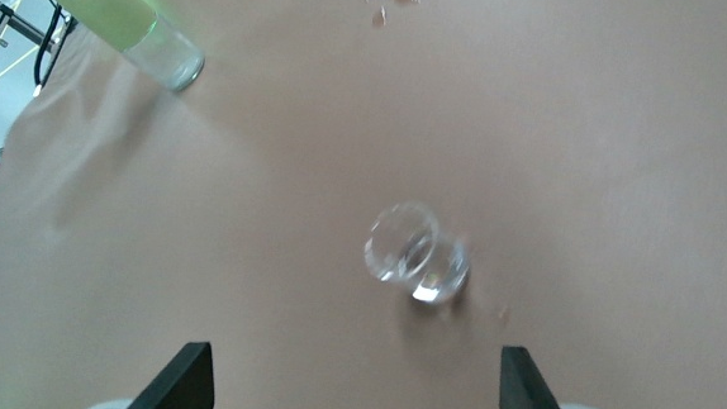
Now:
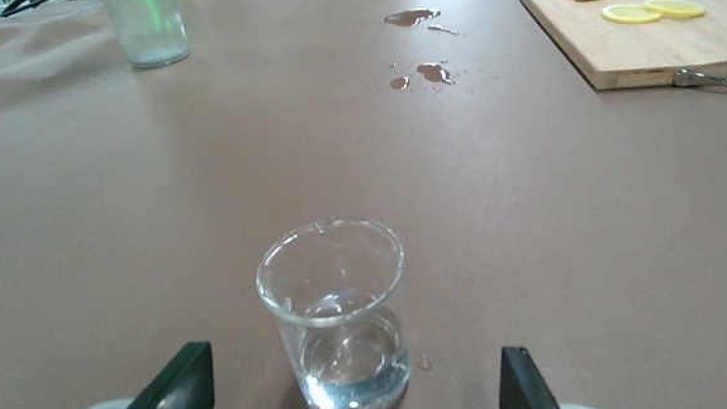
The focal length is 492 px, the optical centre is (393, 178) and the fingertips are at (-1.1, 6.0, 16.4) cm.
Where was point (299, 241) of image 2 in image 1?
[379, 227]
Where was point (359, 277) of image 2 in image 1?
[417, 225]
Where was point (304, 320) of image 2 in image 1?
[407, 275]
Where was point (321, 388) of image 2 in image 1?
[426, 289]
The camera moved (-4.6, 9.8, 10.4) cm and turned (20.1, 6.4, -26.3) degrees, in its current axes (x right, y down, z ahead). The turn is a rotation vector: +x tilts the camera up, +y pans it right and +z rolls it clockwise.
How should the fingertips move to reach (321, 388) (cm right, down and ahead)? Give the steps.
Match in image 1: (426, 289)
Lens distortion: small
With the camera's turn undone = (426, 289) rotated by (-20.1, -6.4, 26.3) degrees = (268, 480)
Shift in y = 480 − 388 = 92 px
Pixels from centre = 480 − 178 = 302 px
Depth = (focal length × move down − pixels from centre × move ahead) ÷ shift = (492 × 9.8 − 302 × 10.4) ÷ 92 = (4821.6 − 3140.8) ÷ 92 = 1680.8 ÷ 92 = 18.3 cm
Right of the camera = (x − centre x) × depth ÷ focal length = (321 − 393) × 18.3 ÷ 492 = -2.7 cm
Down from the camera = (y − centre y) × depth ÷ focal length = (388 − 178) × 18.3 ÷ 492 = 7.8 cm
From the fingertips = (right, down, depth) − fingertips = (-2.7, 7.8, 18.3) − (-1.1, 6.0, 16.4) = (-1.6, 1.8, 1.9) cm
Would the fingertips close on that exact spot? no
